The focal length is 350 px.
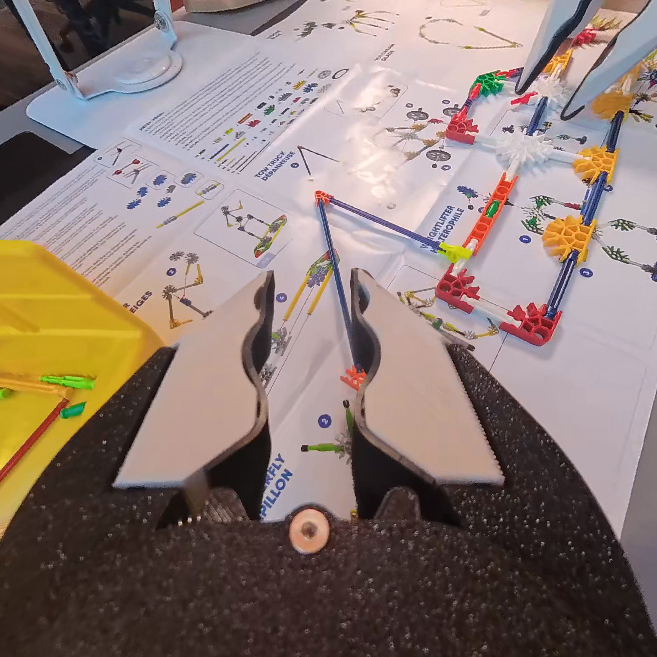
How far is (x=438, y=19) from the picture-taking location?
35.9 cm

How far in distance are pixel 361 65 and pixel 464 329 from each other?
29.9 centimetres

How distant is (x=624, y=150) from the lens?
0.251 metres

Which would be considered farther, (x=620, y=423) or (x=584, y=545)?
(x=620, y=423)

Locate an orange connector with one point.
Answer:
[353,377]

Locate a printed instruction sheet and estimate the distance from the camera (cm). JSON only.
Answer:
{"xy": [219, 132], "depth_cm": 30.1}

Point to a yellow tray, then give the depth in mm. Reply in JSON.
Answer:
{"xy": [19, 301], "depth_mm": 136}

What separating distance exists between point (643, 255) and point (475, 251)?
96 mm

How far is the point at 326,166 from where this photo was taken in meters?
0.270

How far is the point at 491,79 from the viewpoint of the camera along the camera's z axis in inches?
11.79

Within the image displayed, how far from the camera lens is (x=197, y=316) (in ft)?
0.700

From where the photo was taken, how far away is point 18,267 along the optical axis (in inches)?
4.65

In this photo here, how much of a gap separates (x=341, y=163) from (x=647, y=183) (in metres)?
0.210

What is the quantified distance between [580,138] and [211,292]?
295mm

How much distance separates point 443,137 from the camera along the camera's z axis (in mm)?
274

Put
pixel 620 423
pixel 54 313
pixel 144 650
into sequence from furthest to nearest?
pixel 620 423, pixel 54 313, pixel 144 650

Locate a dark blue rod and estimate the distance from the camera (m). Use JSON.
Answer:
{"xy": [338, 279], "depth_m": 0.218}

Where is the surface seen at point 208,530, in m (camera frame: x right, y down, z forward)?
(-0.018, 0.030, 0.053)

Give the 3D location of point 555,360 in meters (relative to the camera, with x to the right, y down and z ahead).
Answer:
(0.118, 0.016, 0.185)

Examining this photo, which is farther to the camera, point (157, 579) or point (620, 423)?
point (620, 423)

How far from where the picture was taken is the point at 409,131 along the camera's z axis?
281 mm
